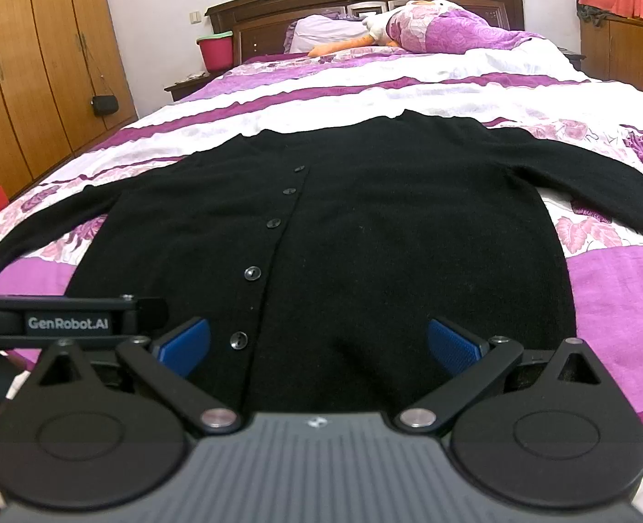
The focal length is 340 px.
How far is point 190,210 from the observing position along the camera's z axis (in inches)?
13.13

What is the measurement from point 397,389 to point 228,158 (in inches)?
14.96

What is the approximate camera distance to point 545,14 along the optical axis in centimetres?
143.4

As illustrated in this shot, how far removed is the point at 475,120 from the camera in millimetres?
378

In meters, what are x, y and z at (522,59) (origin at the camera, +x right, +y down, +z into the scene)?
(0.539, -0.526, 0.673)

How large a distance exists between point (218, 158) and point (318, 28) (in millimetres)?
1723

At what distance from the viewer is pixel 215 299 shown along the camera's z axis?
9.11 inches

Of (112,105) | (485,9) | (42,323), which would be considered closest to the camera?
(42,323)

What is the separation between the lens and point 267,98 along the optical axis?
2.452ft

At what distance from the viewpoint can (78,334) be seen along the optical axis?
0.338 feet

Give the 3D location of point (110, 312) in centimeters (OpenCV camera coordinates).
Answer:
(-8.1, 2.1, 11.2)

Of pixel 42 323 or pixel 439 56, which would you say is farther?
pixel 439 56

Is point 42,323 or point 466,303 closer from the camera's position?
point 42,323

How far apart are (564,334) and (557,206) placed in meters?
0.143

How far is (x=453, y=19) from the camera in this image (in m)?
0.879

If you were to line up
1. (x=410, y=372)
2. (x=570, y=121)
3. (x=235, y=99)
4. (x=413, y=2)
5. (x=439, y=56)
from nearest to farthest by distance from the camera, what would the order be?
(x=410, y=372) < (x=570, y=121) < (x=439, y=56) < (x=235, y=99) < (x=413, y=2)

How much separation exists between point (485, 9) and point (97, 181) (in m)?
2.245

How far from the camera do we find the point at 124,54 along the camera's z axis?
2.061 m

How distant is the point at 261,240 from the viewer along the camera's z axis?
0.868 ft

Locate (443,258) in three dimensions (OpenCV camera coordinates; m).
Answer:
(0.082, -0.002, 0.219)

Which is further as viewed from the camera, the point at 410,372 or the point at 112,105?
the point at 112,105

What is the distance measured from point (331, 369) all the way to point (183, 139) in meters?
0.550

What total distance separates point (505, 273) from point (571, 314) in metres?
0.054
